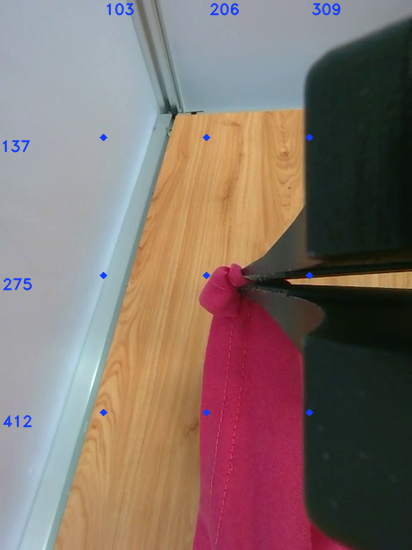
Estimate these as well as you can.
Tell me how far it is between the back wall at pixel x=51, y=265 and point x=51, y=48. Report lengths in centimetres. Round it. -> 18 cm.
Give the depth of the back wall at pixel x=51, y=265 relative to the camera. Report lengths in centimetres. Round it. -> 28 cm.
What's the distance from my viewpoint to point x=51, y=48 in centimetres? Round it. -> 27 cm.
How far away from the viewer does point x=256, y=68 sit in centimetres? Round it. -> 46 cm.
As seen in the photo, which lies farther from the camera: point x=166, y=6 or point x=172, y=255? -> Point x=166, y=6.
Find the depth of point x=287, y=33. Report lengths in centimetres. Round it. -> 41 cm.
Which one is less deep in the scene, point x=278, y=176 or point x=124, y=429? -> Point x=124, y=429.
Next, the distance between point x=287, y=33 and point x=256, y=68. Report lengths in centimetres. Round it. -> 6 cm.
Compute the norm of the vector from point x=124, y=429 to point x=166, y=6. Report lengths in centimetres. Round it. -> 48 cm.
